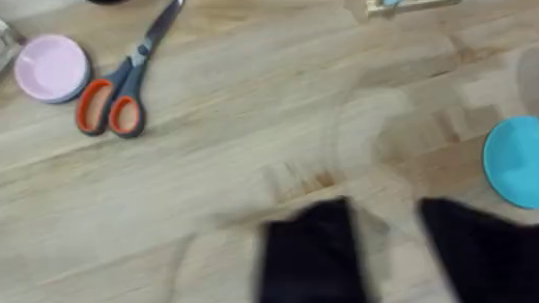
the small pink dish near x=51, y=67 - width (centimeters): 8.6
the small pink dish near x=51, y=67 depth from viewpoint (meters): 0.445
